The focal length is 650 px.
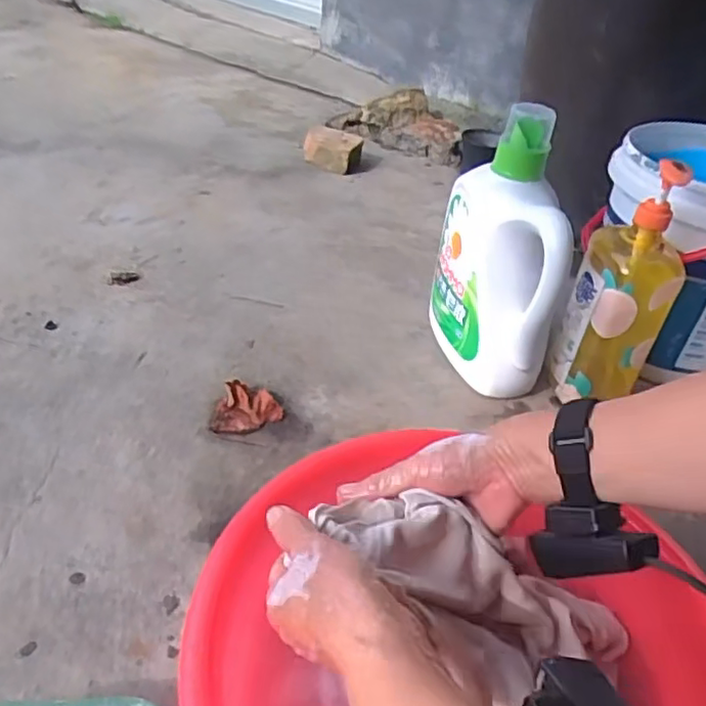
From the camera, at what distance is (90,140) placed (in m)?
1.350

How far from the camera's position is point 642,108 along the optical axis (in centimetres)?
105.1

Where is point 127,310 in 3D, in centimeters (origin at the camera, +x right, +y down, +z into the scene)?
(-30.3, -5.7, 86.7)

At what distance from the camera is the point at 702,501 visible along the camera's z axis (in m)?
0.345

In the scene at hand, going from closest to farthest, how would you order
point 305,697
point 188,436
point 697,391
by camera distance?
point 697,391 → point 305,697 → point 188,436

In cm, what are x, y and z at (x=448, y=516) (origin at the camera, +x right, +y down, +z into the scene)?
(6.5, 11.0, 43.7)

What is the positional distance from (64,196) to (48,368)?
0.466 metres

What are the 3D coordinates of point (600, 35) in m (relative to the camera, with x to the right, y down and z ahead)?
(0.353, -0.454, 0.923)

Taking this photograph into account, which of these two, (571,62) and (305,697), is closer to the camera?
(305,697)

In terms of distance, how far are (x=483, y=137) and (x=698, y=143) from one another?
0.581 m

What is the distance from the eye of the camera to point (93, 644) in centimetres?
51.0

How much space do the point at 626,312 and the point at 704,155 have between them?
356 mm

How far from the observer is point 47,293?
875mm

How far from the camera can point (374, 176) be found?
1352 millimetres

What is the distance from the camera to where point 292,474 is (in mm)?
500

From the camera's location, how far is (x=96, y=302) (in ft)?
2.876

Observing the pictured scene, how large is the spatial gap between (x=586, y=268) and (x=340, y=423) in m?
0.337

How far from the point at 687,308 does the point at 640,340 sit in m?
0.116

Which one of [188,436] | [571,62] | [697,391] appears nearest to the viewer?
[697,391]

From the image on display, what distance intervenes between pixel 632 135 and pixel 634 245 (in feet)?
0.801

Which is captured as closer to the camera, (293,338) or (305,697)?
(305,697)

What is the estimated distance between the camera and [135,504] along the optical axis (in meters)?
0.620
